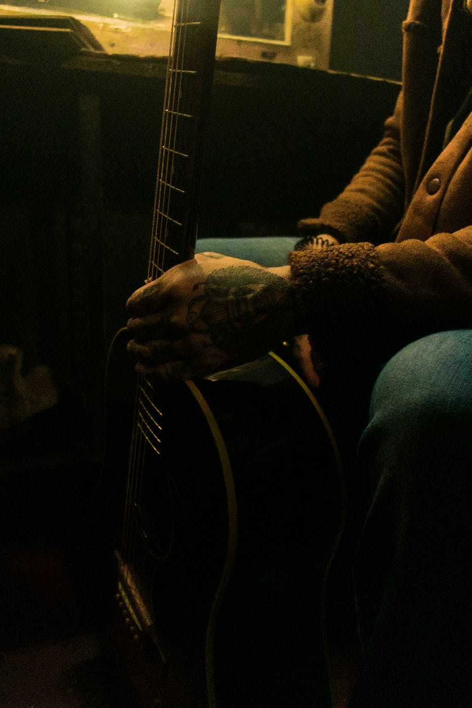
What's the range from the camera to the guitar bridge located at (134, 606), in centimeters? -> 77 centimeters
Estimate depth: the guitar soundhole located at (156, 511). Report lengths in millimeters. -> 720 millimeters
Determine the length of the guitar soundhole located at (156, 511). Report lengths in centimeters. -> 10 centimeters
